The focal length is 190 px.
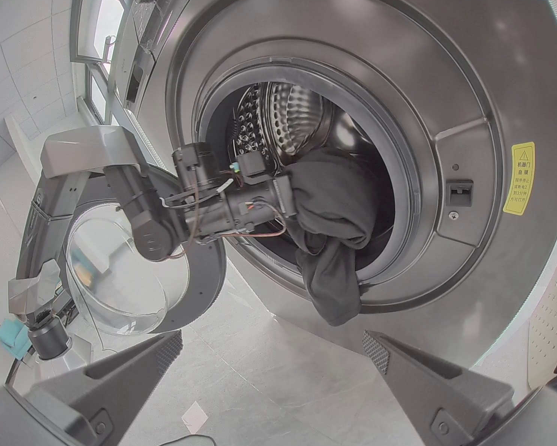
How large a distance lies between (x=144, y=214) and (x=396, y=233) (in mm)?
284

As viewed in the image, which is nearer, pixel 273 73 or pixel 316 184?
pixel 273 73

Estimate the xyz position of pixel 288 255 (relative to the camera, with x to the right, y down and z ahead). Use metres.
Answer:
(0.019, 0.061, 0.369)

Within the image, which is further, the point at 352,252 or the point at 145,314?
the point at 145,314

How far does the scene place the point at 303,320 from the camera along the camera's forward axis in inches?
19.56

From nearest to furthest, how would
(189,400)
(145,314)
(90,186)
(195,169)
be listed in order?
(195,169) → (90,186) → (145,314) → (189,400)

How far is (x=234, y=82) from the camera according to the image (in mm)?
171

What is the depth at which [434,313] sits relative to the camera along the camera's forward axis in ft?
0.64

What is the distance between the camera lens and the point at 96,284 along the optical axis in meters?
0.33

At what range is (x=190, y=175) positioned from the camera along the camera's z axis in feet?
0.69

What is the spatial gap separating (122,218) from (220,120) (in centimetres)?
25.7

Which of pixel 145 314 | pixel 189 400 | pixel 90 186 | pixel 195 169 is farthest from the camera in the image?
pixel 189 400

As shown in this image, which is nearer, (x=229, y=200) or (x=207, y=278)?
(x=229, y=200)

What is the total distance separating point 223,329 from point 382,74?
32.52 inches

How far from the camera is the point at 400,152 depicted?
5.23 inches

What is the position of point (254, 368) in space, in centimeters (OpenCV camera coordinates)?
(-6.9, 44.7, 50.2)

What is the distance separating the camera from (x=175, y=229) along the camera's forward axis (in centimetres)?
22.4

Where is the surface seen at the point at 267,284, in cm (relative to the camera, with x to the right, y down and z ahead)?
(-2.8, 15.5, 47.5)

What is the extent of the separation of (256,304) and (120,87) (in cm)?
78.9

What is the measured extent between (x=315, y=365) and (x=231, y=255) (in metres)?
0.38

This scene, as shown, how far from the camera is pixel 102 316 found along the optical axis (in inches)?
13.27

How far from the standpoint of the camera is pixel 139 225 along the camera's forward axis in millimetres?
209

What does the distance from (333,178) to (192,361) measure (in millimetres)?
792
